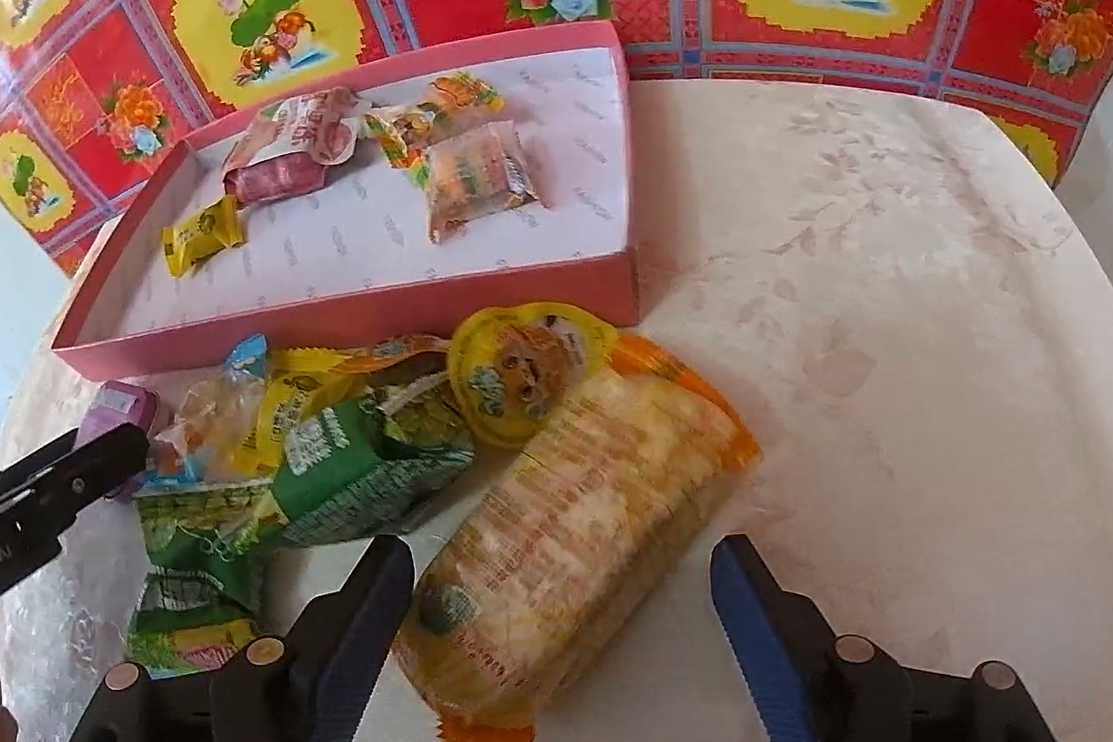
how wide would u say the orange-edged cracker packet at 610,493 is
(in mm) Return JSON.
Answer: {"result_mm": 40}
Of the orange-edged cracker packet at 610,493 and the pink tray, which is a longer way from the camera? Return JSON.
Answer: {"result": "pink tray"}
